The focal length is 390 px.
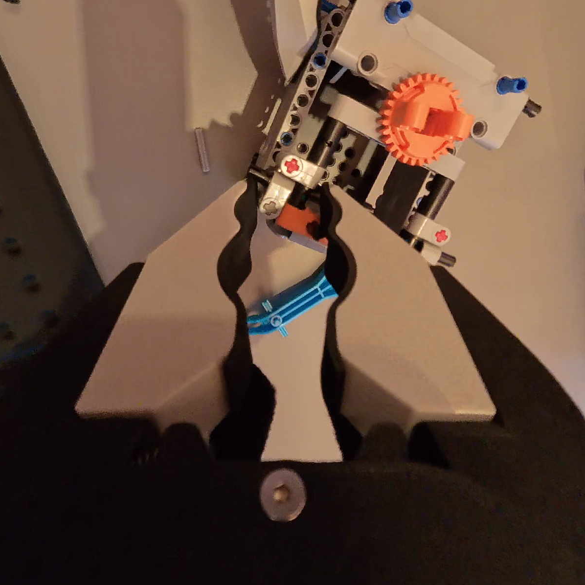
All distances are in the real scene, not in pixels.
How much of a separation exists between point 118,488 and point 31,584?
11mm

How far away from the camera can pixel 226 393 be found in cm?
7.6

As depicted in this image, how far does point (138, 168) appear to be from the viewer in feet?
0.686

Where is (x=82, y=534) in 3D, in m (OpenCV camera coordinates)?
(-0.024, 0.027, 0.052)

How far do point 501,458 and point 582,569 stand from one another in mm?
14

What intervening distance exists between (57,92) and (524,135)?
0.276 m

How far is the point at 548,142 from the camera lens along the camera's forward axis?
0.246 metres

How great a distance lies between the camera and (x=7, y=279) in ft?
0.670

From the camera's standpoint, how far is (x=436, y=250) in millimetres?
153

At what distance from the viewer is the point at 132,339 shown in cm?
7.7

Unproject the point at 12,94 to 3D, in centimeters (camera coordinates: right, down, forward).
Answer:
(-13.8, -9.9, 17.8)

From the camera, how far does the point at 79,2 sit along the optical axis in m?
0.169

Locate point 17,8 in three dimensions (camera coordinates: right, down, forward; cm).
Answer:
(-13.2, -13.7, 16.6)

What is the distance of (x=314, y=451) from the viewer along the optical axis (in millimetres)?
321

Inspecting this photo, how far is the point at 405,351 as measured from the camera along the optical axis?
7.6cm
